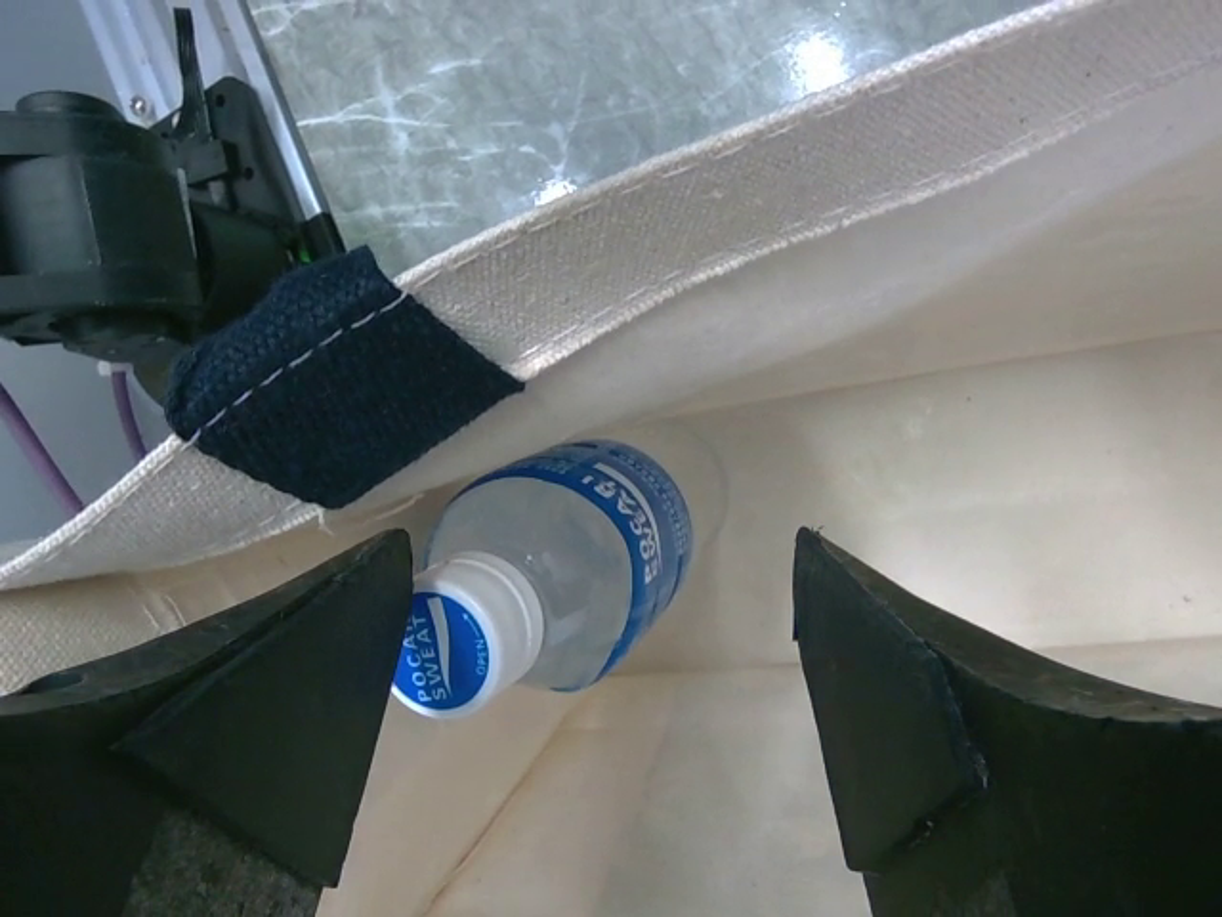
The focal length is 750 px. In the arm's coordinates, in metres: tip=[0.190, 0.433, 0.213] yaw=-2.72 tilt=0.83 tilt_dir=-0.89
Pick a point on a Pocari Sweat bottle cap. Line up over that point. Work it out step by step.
Pocari Sweat bottle cap: pixel (472, 639)
Going straight down, the gripper lands at: (674, 501)
Gap right in the picture: about -0.023 m
Gap up in the picture: about -0.017 m
Picture right, in the arm's axes = (cos(yaw), sin(yaw)) = (cos(-2.72), sin(-2.72)) = (-0.912, -0.409)
Picture up, in the arm's axes = (-sin(yaw), cos(yaw)) = (0.409, -0.912)
Move = gap right * picture right + gap up * picture up = -0.023 * (-0.912, -0.409) + (-0.017) * (0.409, -0.912) = (0.014, 0.025) m
New position = tip + move = (0.190, 0.433) + (0.014, 0.025) = (0.204, 0.458) m
Length of the move = sqrt(0.014^2 + 0.025^2) = 0.029 m
Lined up already (within 0.02 m)? 0.029 >= 0.02, so no
